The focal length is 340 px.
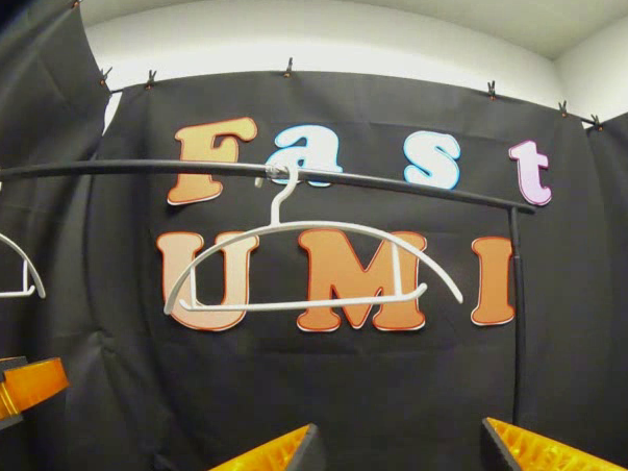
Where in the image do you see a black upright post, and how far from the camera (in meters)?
[519,305], 0.510 meters

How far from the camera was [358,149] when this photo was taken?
106.8 centimetres

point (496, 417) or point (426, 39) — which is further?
point (426, 39)

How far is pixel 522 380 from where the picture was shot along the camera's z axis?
463mm

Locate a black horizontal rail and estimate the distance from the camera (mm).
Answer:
[243,171], 426 mm

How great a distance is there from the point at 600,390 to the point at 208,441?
1.56m

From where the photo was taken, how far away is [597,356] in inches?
35.51

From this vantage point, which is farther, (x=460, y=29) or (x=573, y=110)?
(x=460, y=29)

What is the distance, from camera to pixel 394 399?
0.87 m

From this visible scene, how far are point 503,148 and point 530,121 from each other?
27.3 centimetres

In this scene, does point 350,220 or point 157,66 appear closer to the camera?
point 350,220

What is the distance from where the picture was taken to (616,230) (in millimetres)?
1005

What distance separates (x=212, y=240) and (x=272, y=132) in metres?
0.44

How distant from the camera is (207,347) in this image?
3.028 feet

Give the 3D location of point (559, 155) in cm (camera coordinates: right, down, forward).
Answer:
(101.9, -43.2, 110.9)

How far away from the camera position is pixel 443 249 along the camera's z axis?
3.287ft

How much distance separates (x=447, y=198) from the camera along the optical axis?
0.51m

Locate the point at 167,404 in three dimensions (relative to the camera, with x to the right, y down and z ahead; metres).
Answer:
(-0.515, 0.584, 0.875)

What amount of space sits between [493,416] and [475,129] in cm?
119.8
